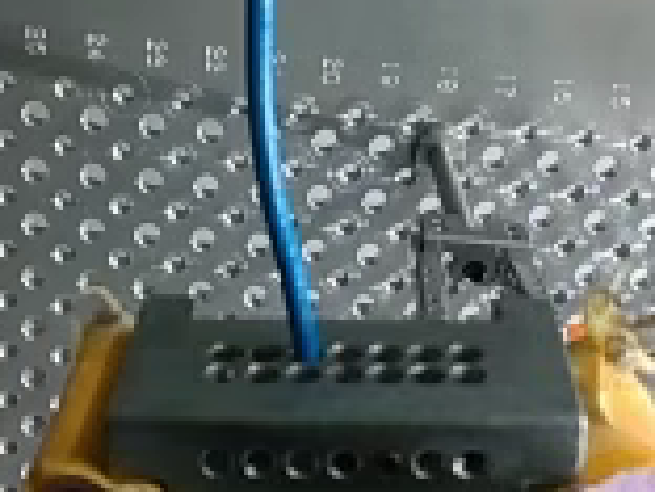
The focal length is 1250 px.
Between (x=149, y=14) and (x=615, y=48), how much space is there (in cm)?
15.8

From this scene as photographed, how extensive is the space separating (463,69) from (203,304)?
0.415 ft

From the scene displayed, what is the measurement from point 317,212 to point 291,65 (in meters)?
0.053

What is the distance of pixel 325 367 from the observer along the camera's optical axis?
0.389 feet

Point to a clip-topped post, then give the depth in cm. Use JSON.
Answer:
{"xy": [447, 170], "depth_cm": 40.5}

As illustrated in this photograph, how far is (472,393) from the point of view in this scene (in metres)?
0.115

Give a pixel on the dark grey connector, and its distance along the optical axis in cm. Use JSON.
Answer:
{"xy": [337, 372], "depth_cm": 11.8}

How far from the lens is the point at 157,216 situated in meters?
0.448

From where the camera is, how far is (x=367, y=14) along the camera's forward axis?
0.425 m

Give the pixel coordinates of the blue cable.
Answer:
[270, 31]

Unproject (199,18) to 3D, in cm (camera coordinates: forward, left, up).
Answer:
(42.5, 4.3, 7.6)

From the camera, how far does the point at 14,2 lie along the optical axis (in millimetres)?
424

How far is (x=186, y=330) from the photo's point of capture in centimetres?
12.5

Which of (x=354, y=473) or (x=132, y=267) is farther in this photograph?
(x=132, y=267)

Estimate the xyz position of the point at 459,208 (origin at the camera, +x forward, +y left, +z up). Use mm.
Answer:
(377, -40, 11)

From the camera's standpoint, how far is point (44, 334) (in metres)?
0.464

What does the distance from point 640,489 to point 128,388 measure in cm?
4.9

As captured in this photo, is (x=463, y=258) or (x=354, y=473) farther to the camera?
(x=463, y=258)

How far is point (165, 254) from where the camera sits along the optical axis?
0.453 m

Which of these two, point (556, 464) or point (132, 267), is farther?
point (132, 267)
